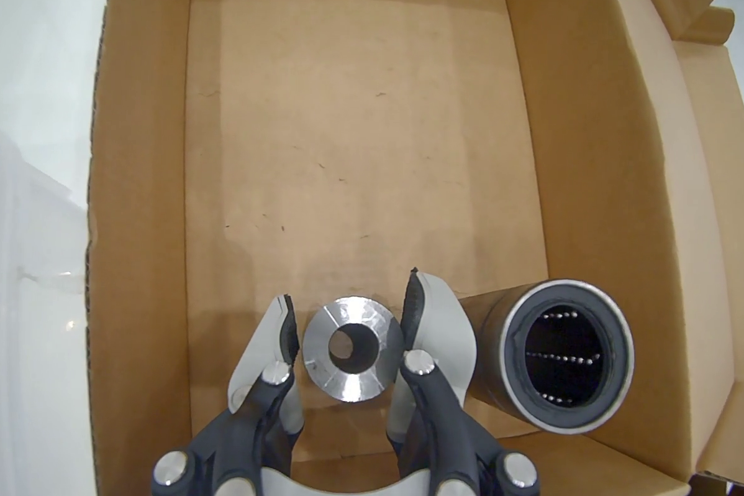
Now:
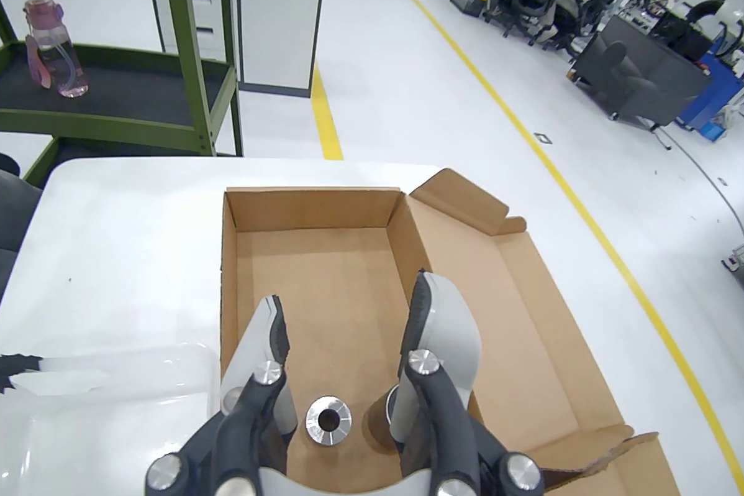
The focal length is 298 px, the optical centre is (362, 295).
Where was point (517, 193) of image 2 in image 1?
hidden
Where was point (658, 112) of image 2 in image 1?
out of view
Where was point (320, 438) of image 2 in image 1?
[333, 387]
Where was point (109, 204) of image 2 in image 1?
out of view
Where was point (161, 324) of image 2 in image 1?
[51, 125]
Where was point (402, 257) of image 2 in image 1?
[534, 21]
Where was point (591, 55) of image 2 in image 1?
out of view
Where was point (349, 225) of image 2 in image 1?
out of view
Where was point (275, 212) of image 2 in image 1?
out of view
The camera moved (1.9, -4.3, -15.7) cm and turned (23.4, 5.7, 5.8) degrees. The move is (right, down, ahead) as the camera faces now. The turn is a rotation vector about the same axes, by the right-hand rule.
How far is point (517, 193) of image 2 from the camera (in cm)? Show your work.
Match in image 1: hidden, so can't triangulate
Depth: about 157.1 cm
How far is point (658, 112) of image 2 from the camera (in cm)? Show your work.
Match in image 1: out of view, so can't triangulate
Depth: about 253.3 cm
